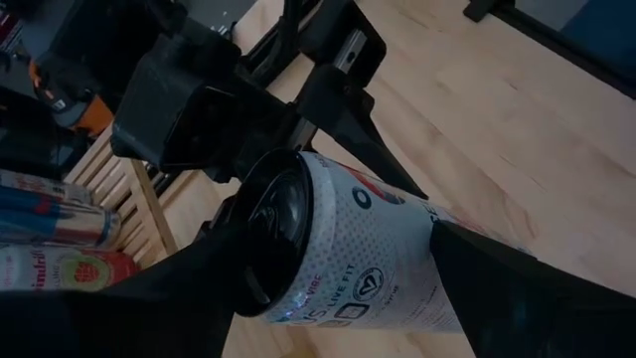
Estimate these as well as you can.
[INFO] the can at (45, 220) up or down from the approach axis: down
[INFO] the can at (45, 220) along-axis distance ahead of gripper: 0.19 metres
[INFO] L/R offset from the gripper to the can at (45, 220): left by 0.29 metres
